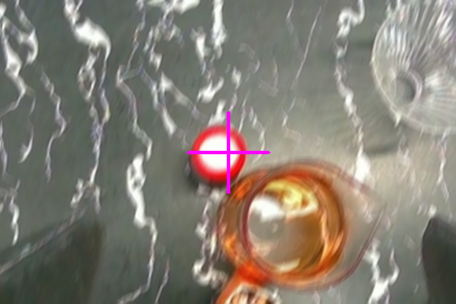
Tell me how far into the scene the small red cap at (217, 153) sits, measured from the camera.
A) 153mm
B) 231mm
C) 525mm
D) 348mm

D)

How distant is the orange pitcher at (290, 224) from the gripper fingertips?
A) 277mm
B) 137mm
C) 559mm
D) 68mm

A)

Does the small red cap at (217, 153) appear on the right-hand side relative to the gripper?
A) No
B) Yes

A)

